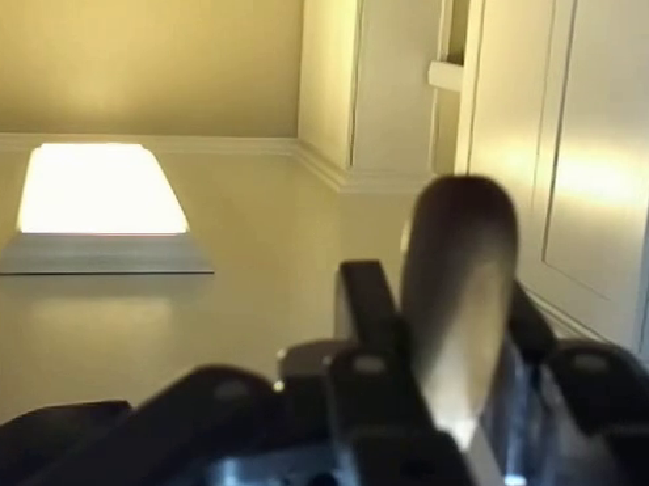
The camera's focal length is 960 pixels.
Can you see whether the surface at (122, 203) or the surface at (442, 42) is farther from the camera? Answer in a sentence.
In this photo, of the surface at (122, 203) and the surface at (442, 42), the more distant one is the surface at (442, 42).
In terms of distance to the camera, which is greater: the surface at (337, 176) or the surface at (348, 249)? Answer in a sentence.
Of the surface at (337, 176) and the surface at (348, 249), the one sitting further away is the surface at (337, 176).
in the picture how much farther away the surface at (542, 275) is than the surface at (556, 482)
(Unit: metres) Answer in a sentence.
Measured from the camera, the surface at (542, 275) sits behind the surface at (556, 482) by 1.90 m.
